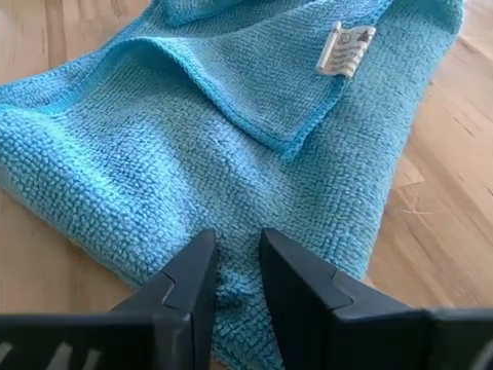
(1) Judging by the image, how wide do you think the white tag at [343, 46] is (cm)? Just the number.
Solution: 1.7
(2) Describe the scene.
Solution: A blue textured cloth lies loosely folded, with a small white label on one corner. Two black gripper fingers reach in from the bottom of the view, close to the cloth. Light brown wood is visible around it.
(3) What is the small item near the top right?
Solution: It is a white label with printing on it, attached to the cloth.
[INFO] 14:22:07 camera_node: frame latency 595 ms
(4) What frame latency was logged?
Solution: 595 ms
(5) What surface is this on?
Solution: A light brown wooden surface.
(6) How far off is the white tag at [343, 46] from whoever took this picture (cm)? Just the number.
Solution: 13.8
